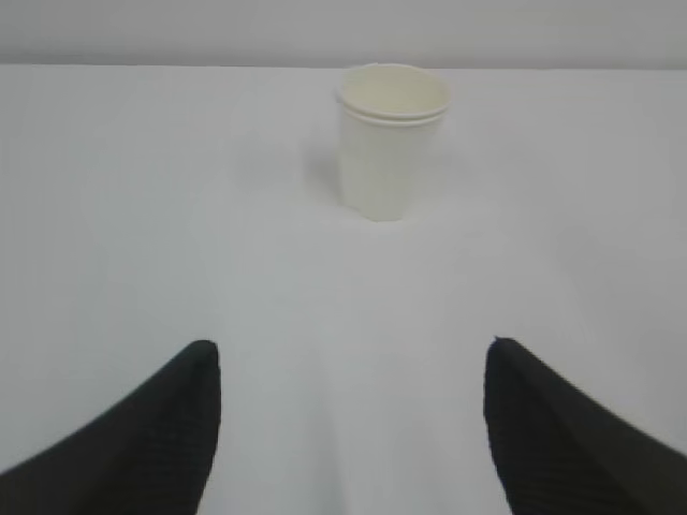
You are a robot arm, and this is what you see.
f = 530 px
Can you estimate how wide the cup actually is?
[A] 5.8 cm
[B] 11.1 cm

[A] 5.8 cm

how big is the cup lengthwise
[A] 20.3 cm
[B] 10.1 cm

[B] 10.1 cm

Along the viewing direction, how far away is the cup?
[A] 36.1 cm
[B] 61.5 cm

[A] 36.1 cm

